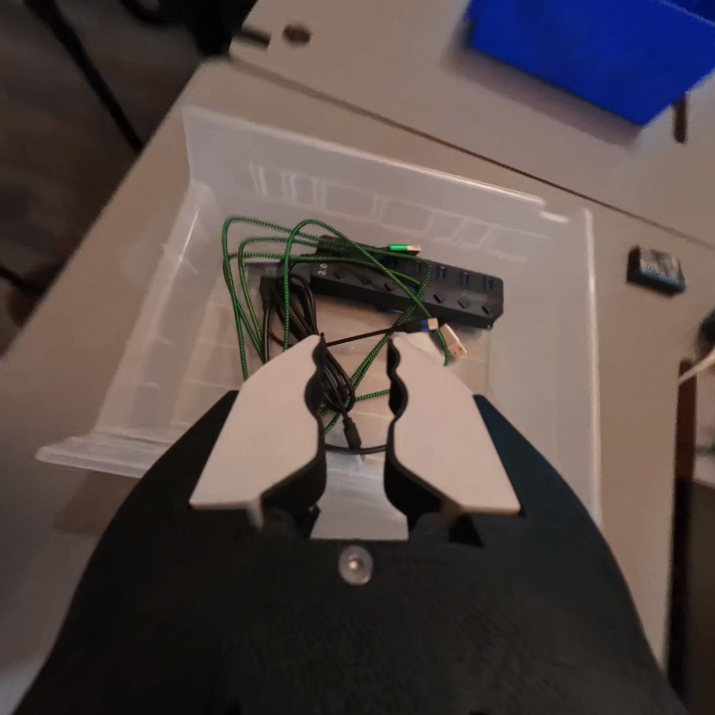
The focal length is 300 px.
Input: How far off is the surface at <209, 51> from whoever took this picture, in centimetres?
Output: 66
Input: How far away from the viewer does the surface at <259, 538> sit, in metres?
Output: 0.06
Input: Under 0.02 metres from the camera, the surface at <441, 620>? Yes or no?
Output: no
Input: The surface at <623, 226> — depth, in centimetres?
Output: 35
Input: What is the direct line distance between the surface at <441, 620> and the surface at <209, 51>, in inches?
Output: 39
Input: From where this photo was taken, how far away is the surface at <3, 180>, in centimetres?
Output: 101
